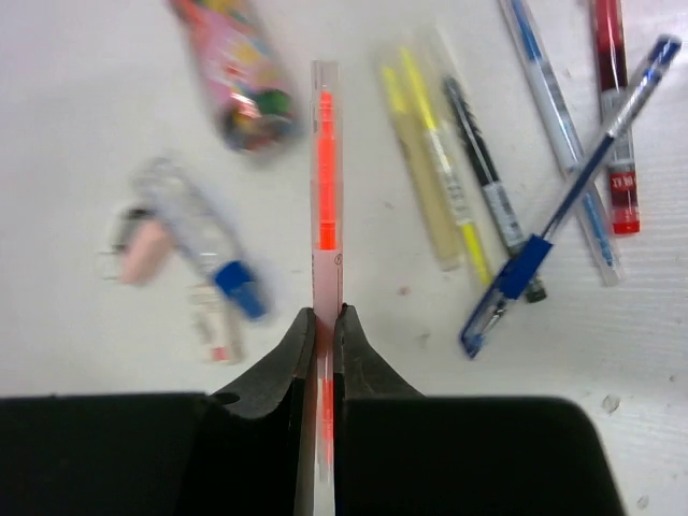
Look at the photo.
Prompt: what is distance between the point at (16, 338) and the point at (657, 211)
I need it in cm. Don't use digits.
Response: Fifty-five centimetres

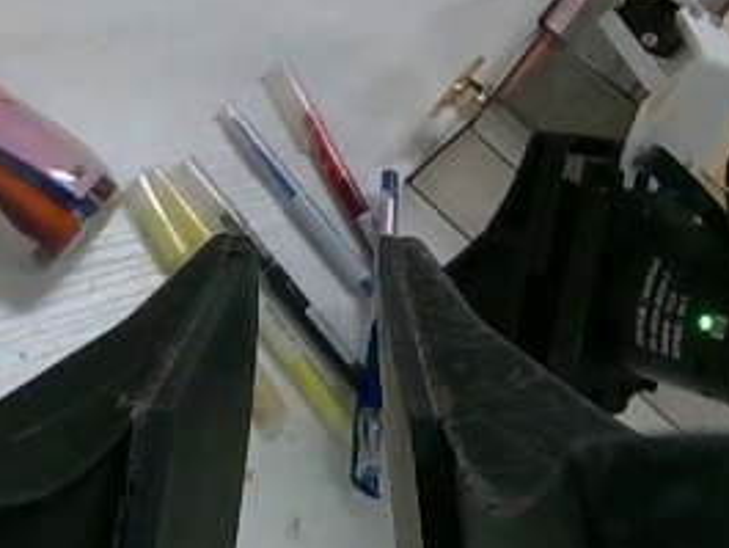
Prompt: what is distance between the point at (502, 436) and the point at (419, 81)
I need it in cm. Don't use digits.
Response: Forty-eight centimetres

